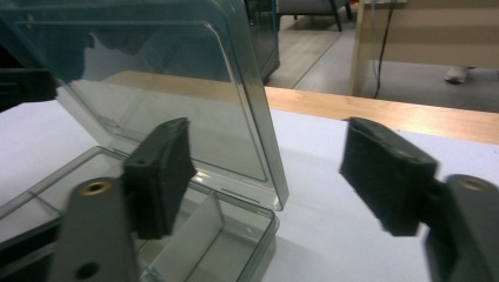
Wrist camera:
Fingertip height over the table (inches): 4.1
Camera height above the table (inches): 7.0
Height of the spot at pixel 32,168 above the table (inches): 0.0
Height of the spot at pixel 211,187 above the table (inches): 1.7
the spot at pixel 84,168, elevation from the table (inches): 1.2
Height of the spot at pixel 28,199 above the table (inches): 1.5
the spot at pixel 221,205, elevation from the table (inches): 1.1
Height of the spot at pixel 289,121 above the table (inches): 0.0
